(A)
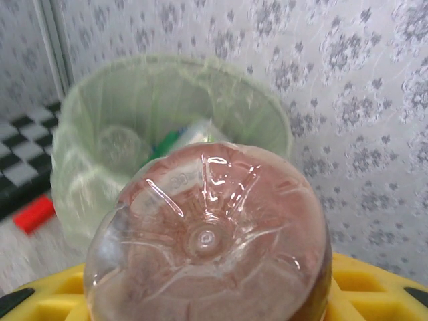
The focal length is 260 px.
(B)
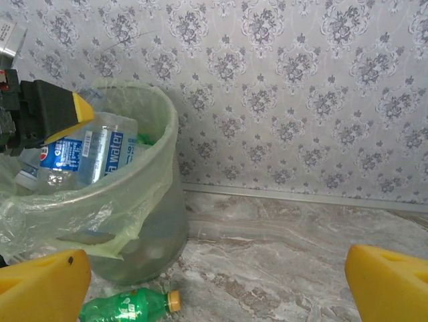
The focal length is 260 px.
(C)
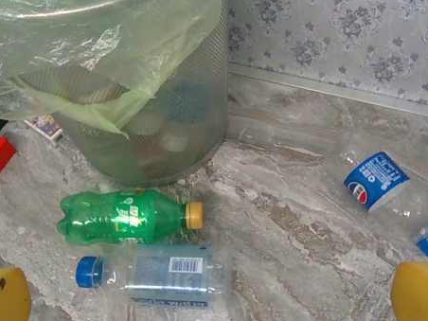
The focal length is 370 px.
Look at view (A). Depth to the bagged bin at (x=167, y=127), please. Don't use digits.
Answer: Forty-seven centimetres.
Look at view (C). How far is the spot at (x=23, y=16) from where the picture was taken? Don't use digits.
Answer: Twenty-two centimetres.
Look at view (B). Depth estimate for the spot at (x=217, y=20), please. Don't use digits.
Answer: Forty centimetres.
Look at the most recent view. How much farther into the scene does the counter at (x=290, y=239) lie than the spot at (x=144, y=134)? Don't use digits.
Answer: Six centimetres.
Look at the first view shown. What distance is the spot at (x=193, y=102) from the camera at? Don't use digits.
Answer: Forty-three centimetres.
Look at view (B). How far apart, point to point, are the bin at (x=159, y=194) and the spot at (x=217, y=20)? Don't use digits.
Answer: Twenty-eight centimetres.
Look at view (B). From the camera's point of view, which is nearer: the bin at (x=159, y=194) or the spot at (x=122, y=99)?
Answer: The bin at (x=159, y=194).
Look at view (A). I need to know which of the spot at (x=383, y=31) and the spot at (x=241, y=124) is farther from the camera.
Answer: The spot at (x=241, y=124).
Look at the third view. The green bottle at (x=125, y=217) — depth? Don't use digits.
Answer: Forty centimetres.
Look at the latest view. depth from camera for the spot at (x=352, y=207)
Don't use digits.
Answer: Forty-five centimetres.
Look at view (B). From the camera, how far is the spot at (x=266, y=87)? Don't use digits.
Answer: Forty-six centimetres.
